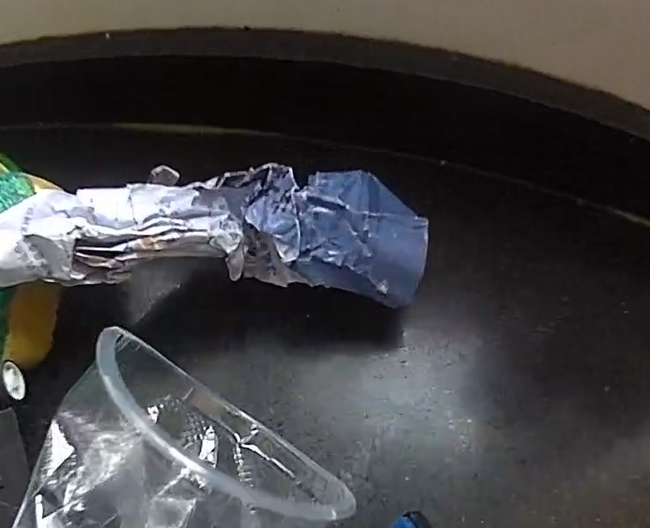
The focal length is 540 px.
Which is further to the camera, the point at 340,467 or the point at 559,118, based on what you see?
the point at 559,118

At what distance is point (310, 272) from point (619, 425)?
4.39 inches

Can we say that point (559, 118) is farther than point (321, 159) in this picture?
No

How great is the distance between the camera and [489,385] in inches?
6.25

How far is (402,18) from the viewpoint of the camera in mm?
174

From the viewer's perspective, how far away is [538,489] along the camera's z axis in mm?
142

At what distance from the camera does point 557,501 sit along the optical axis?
14.0 centimetres

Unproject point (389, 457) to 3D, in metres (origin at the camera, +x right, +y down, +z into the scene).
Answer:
(0.020, 0.054, 0.147)

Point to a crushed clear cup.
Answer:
[165,509]

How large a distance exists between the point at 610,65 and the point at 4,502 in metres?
0.241

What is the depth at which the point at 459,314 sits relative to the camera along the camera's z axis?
0.563ft

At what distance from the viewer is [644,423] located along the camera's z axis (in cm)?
15.3

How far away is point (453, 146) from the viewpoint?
19.8 cm

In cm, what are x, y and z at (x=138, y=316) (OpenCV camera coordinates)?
(-6.1, 1.7, 17.1)

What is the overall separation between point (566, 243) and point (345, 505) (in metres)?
0.124

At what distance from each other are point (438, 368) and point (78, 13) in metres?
0.189

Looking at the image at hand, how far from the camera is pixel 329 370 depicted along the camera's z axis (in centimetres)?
16.1

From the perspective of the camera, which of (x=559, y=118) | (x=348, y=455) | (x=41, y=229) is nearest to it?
(x=41, y=229)

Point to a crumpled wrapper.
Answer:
(191, 236)
